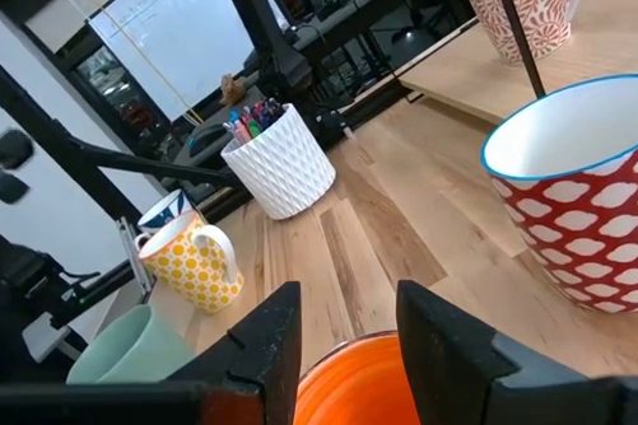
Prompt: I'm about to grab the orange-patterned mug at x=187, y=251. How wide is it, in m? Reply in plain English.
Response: A grasp on the orange-patterned mug at x=187, y=251 requires a jaw opening of about 0.085 m.

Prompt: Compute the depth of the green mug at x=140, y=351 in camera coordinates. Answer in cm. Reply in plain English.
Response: The green mug at x=140, y=351 is at a depth of 31.4 cm.

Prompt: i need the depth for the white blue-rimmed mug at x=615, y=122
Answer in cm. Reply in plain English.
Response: Along the camera's viewing axis, the white blue-rimmed mug at x=615, y=122 is 21.1 cm out.

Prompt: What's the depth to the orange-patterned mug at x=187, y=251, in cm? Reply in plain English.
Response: The orange-patterned mug at x=187, y=251 sits 45.1 cm from the camera.

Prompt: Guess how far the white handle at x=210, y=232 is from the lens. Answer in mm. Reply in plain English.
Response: The z-distance from the camera to the white handle at x=210, y=232 is 453 mm.

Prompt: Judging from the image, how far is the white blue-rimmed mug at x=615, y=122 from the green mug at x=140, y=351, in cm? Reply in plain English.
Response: The distance separating the white blue-rimmed mug at x=615, y=122 and the green mug at x=140, y=351 is roughly 34.0 cm.

